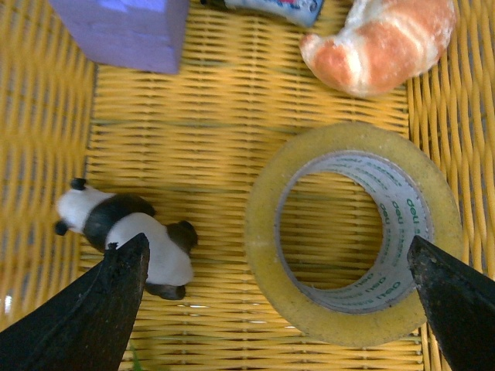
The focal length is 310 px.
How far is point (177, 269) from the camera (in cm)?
15.4
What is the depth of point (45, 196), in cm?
16.7
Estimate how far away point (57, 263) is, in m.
0.170
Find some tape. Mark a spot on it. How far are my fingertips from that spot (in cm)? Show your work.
Where the fingertips would meet: pixel (278, 246), depth ≈ 10.2 cm
Tape: pixel (375, 311), depth ≈ 14.6 cm
Forward = object depth − fingertip depth = 14.6 − 10.2 = 4.4 cm
Right of the fingertips ≈ 5.1 cm
Down from the fingertips ≈ 3.9 cm
Distance = √(forward² + right² + down²) = √(4.4² + 5.1² + 3.9²) = 7.8 cm
